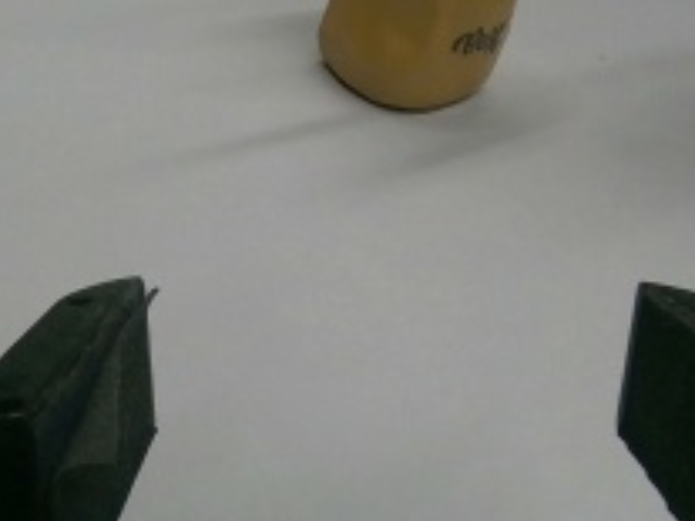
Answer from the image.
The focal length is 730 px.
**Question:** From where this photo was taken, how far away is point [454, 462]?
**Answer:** ~19.0 centimetres.

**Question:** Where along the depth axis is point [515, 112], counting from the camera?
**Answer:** ~34.9 centimetres.

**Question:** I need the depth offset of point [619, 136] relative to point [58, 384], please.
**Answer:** ~28.6 centimetres.

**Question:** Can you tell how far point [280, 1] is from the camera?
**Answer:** ~38.7 centimetres.

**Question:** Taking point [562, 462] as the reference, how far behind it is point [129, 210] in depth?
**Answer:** ~3.7 centimetres.

